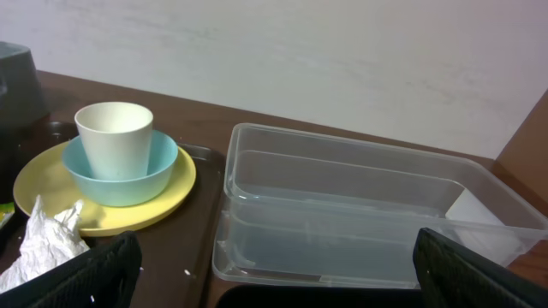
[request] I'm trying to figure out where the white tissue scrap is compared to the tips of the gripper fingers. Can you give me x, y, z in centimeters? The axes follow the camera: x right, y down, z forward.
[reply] (-17.4, 3.9, 12.4)
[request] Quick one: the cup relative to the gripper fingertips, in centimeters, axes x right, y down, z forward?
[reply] (-18.0, -6.9, 22.0)
